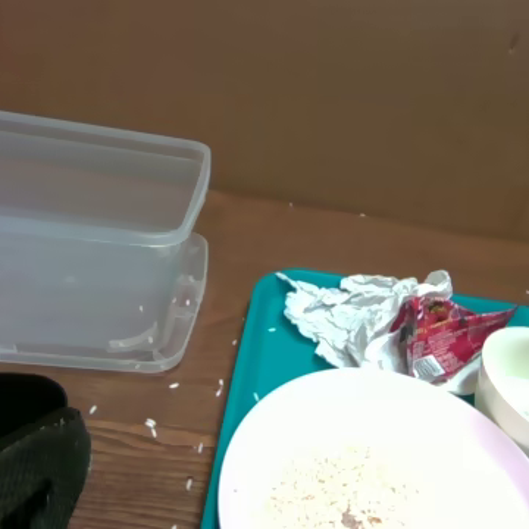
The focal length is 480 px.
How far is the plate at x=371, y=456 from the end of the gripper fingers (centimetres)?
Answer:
20.8 cm
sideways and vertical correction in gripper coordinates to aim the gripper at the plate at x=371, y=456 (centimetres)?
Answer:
right 3.1 cm and down 15.5 cm
